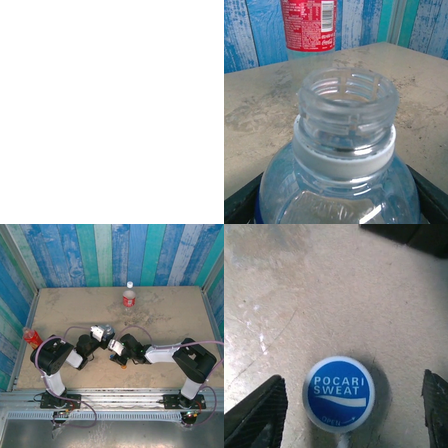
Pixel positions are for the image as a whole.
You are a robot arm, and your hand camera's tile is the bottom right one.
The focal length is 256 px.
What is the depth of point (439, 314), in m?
0.125
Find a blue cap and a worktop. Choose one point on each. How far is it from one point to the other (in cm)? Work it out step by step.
Blue cap: pixel (338, 394), depth ~ 10.0 cm
Worktop: pixel (239, 277), depth ~ 13.3 cm
Gap in the image plane ~ 7.3 cm
Depth gap = 13.3 - 10.0 = 3.3 cm
Straight-line distance = sqrt(gap in the image plane**2 + depth gap**2) = sqrt(7.3**2 + 3.3**2) = 8.0 cm
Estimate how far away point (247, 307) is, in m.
0.127
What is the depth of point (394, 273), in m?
0.131
